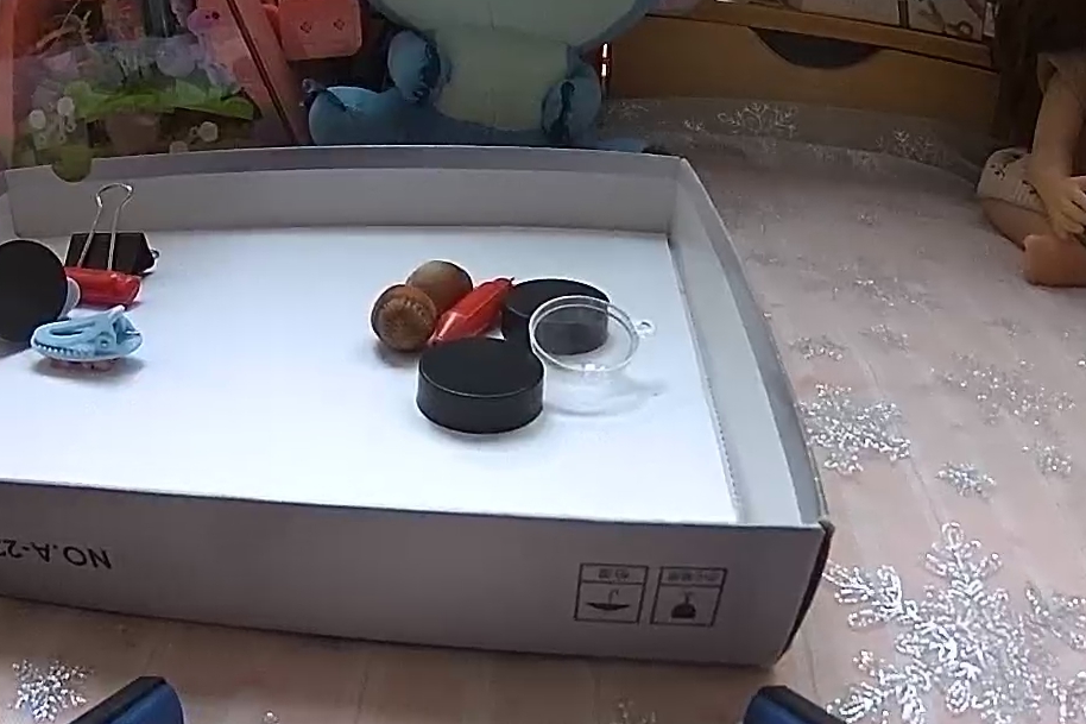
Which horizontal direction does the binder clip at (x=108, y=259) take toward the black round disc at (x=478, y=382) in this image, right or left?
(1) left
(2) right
(2) right
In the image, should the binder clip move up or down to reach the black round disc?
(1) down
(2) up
(1) down
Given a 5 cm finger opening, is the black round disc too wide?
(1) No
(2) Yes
(1) No
